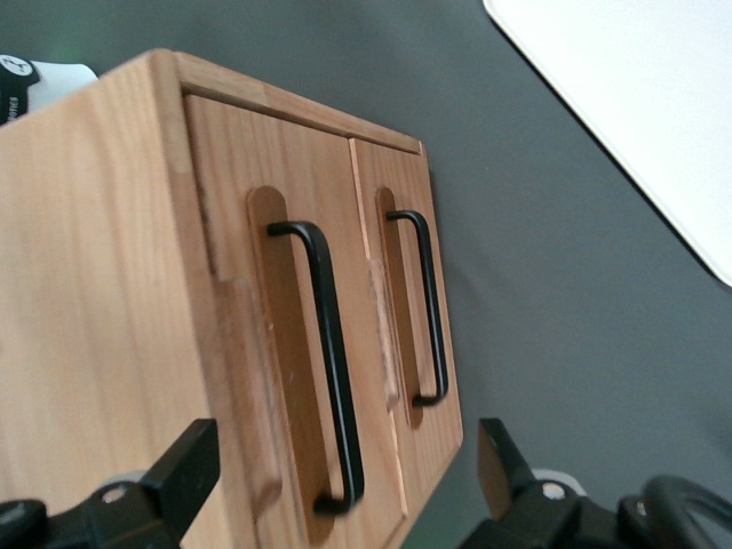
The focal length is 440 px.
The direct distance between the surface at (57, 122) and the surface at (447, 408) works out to 15.5 inches.
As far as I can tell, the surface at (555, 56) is 15.9 inches from the camera.
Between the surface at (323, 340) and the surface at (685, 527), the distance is 6.8 inches.
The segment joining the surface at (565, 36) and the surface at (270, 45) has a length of 13.6 inches.
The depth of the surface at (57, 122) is 8.9 inches.
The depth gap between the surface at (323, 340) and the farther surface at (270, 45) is 12.5 inches.
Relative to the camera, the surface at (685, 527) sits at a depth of 3.2 inches.
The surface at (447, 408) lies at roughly 17.8 inches from the camera.
